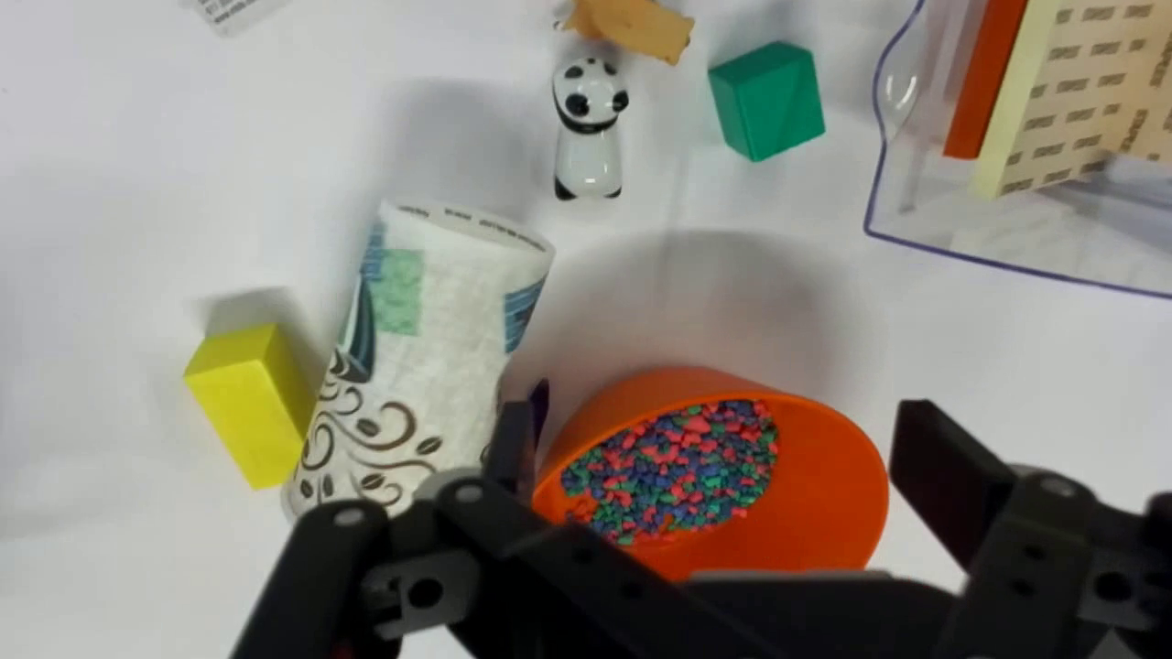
Toward the green block at (763, 83), the yellow block at (245, 383) must move in the image in this vertical direction: up.
direction to move the yellow block at (245, 383) to reach the green block at (763, 83), left or right: right
Since the yellow block at (245, 383) won't move, the panda figurine must go to the left in the image to meet it.
The vertical direction in the picture that takes the yellow block at (245, 383) to the panda figurine is up.
